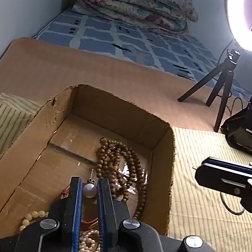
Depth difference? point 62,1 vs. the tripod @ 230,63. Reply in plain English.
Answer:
49.1 centimeters more distance.
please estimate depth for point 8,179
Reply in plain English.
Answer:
I'd estimate 18.6 centimeters.
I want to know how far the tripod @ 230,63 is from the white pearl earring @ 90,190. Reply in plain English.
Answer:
roughly 45.5 centimeters
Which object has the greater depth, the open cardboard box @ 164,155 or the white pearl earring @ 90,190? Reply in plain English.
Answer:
It would be the open cardboard box.
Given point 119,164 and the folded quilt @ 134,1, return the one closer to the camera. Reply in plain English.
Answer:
Point 119,164 is closer.
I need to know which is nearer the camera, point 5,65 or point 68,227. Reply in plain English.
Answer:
Closer: point 68,227
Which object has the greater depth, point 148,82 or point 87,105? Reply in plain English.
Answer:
It would be point 148,82.
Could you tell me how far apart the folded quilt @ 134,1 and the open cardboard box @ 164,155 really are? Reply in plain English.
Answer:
Somewhere around 101.5 centimeters.
